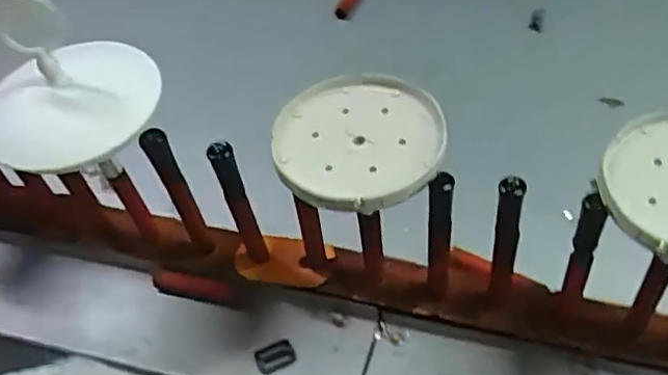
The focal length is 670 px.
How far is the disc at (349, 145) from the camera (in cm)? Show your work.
Opposite edges: (270, 142), (448, 142)
Physical span ≈ 11.4 cm
Span in the image = 448 − 270 = 178 px
Depth = focal length × physical span ÷ span in the image = 670 × 11.4 ÷ 178 = 42.9 cm
